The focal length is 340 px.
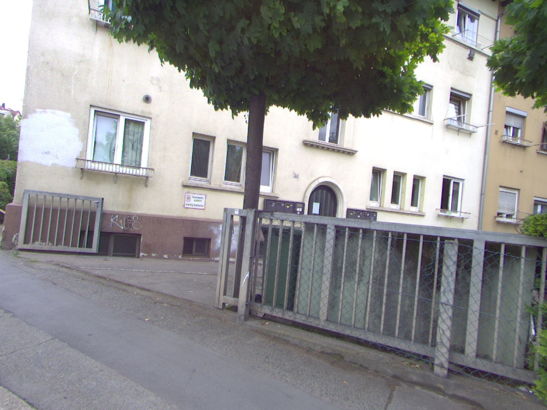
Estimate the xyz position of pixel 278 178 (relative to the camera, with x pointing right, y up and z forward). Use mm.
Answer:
(131, 657, 8923)

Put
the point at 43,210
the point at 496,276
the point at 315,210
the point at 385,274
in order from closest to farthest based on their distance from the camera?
the point at 496,276 < the point at 385,274 < the point at 43,210 < the point at 315,210

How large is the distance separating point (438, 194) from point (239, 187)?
23.3 ft

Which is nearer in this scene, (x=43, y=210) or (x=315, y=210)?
(x=43, y=210)

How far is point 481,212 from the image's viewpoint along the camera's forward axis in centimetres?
1230

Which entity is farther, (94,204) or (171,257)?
(171,257)

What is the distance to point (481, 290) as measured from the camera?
2.80 meters

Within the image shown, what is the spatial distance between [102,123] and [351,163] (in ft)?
21.6

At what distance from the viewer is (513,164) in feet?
43.0

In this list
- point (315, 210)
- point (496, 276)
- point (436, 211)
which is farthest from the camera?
point (436, 211)

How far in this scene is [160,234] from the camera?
7583mm

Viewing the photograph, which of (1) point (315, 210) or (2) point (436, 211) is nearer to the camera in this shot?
(1) point (315, 210)

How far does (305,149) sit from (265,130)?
5.08 m

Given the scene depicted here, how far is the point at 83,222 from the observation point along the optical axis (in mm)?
6904

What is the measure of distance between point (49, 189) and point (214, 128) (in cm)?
367

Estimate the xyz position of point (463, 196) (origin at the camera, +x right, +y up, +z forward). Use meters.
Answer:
(6.80, 0.29, 12.09)

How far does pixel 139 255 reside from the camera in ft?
24.3

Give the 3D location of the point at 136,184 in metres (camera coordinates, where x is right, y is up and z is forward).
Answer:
(-3.03, 0.43, 7.46)

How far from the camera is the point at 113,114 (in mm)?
7333

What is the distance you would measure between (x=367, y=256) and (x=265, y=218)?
1.17 metres

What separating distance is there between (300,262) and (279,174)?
535 cm

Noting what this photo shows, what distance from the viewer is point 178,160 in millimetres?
7844

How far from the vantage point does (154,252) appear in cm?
750
